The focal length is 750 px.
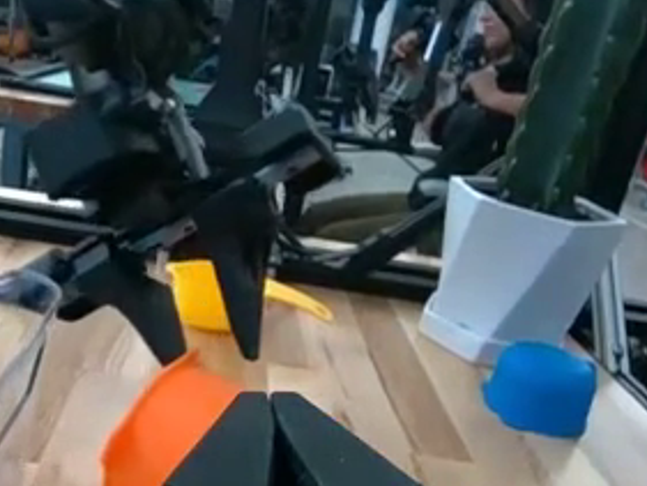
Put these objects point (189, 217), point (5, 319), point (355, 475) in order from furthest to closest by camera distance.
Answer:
1. point (5, 319)
2. point (189, 217)
3. point (355, 475)

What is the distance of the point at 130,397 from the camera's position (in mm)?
475

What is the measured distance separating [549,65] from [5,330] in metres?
0.464

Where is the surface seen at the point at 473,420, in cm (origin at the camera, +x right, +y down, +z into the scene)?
(10.6, 12.9, 55.5)

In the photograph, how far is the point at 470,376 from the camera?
2.069ft

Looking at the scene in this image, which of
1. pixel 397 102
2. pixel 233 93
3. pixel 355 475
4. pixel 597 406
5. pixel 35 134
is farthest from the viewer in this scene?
pixel 397 102

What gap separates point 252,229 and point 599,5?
0.361m

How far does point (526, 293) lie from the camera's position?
0.636 m

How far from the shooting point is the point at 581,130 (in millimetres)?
626

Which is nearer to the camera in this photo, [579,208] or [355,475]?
[355,475]

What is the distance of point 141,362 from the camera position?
1.723 ft

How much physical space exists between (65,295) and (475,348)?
1.228 ft

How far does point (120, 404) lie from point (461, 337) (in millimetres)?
323

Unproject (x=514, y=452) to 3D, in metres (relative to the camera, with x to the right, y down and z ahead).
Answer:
(0.128, 0.143, 0.522)

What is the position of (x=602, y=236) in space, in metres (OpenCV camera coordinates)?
(0.217, -0.004, 0.633)

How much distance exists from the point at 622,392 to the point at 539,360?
154 mm

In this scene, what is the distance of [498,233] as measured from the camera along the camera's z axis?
2.078 ft

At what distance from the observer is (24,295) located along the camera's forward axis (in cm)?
39.4

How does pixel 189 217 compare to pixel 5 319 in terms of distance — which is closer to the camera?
pixel 189 217

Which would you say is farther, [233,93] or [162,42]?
[233,93]

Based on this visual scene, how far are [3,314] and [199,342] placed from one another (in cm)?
15.5

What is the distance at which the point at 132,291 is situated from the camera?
369 millimetres

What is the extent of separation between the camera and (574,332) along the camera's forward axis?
78.5 centimetres
